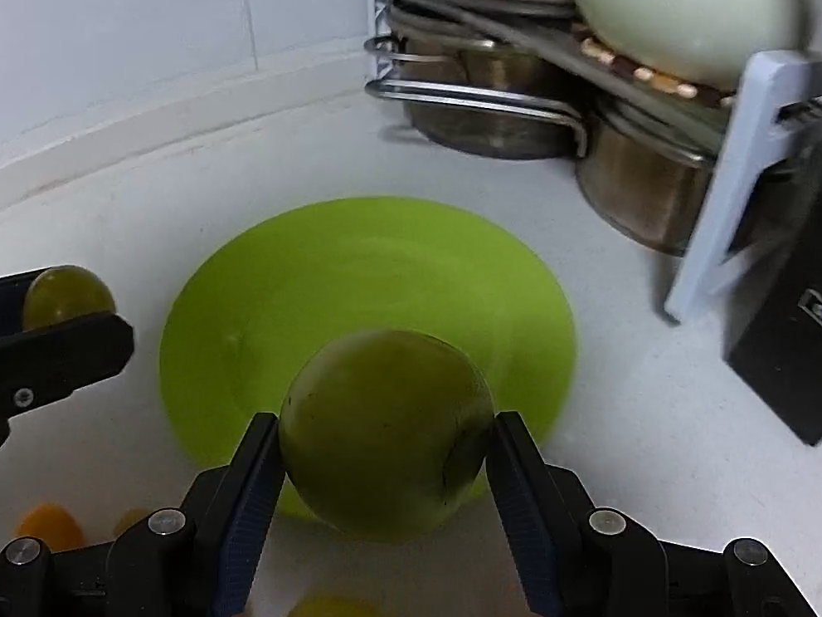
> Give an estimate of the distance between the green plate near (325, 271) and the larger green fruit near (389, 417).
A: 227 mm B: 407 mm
A
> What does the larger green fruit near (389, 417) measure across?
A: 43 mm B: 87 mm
A
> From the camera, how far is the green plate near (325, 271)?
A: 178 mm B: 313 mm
B
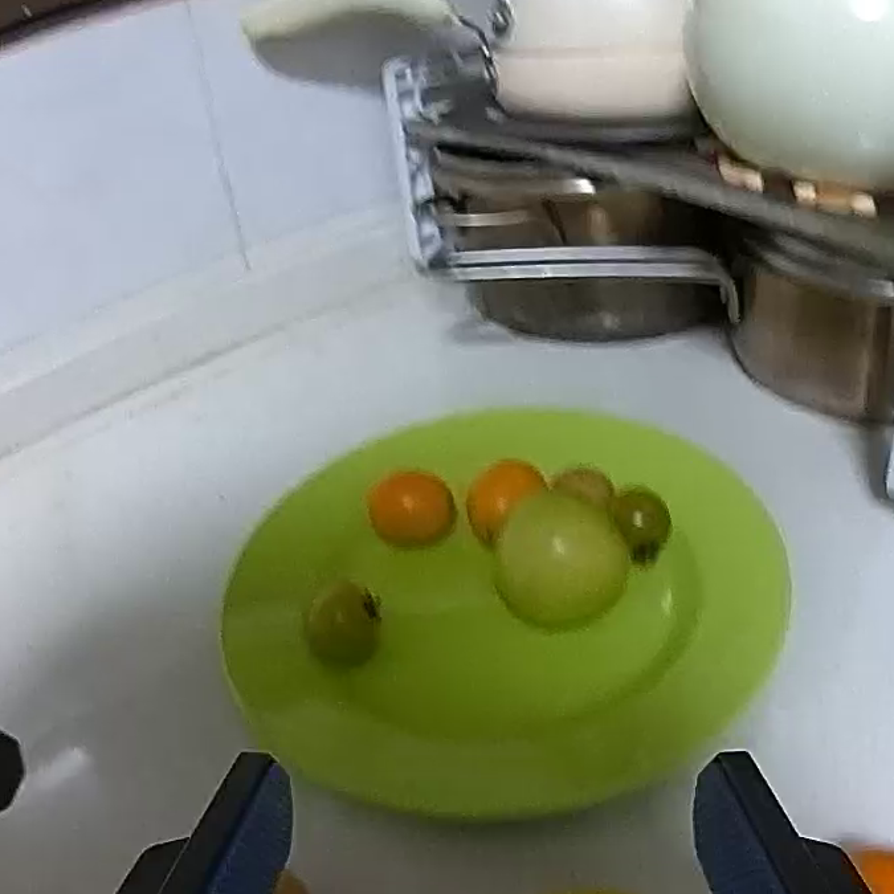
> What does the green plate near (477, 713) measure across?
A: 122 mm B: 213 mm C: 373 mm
B
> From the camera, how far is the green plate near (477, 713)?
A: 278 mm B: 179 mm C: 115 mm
A
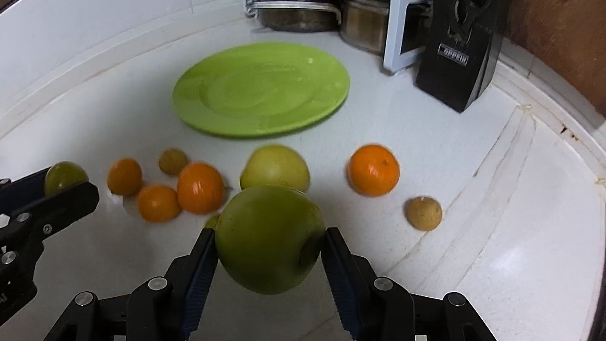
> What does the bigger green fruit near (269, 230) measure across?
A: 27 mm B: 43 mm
B
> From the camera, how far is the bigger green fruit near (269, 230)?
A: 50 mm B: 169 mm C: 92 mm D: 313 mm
C
